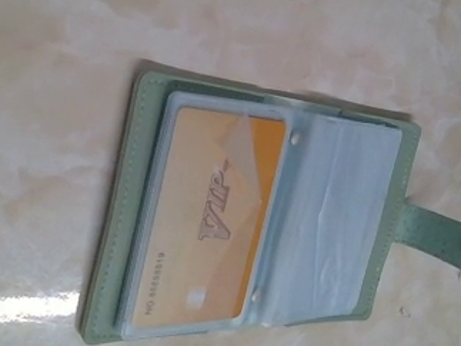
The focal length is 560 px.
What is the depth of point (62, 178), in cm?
19.4
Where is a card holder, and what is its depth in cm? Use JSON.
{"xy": [117, 236], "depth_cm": 20.7}
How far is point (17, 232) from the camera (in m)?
0.190
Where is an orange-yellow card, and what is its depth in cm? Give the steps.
Location: (217, 218)
Edges: (184, 325), (233, 113)
Size in pixels = sqrt((233 - 184)^2 + (325 - 113)^2) = 218 px
Physical size ≈ 8.7 cm
Depth = focal length * physical size / size in pixels = 560 * 8.7 / 218 = 22.3 cm
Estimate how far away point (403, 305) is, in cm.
31.2
